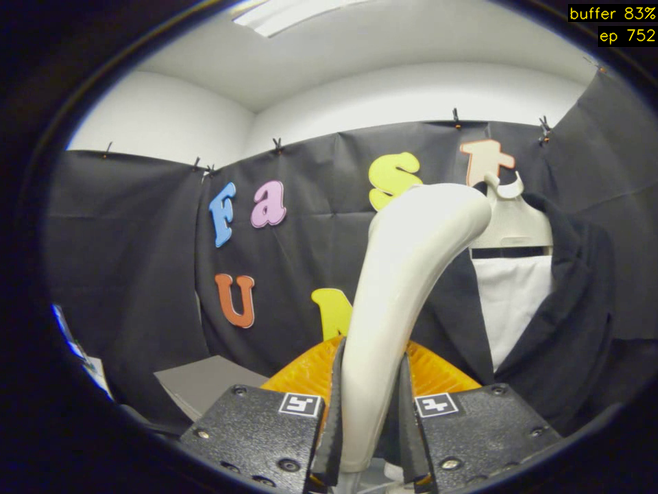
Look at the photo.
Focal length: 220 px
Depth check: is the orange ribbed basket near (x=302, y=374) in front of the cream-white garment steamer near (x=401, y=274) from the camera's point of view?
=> Yes.
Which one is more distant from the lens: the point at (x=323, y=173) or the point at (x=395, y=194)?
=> point at (x=323, y=173)
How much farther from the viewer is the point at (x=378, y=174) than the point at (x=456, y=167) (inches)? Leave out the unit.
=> 4.8
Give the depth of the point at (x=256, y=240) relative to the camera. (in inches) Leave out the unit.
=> 37.9
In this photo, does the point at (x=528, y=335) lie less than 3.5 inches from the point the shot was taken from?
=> No.
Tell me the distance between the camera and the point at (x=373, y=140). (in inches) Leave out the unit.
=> 29.5
